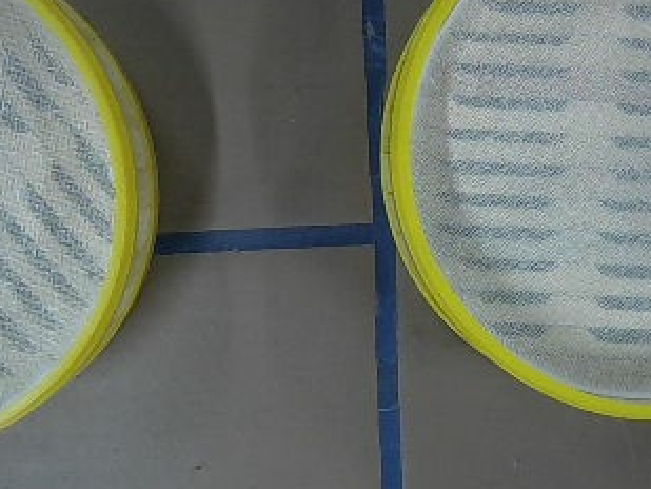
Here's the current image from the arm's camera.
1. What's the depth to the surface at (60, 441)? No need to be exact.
Roughly 18 inches.
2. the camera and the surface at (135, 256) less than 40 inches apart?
Yes.
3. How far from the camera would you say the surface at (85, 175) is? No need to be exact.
Roughly 17 inches.
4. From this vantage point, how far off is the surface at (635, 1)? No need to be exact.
Roughly 17 inches.
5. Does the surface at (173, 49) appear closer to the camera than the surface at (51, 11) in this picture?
No.
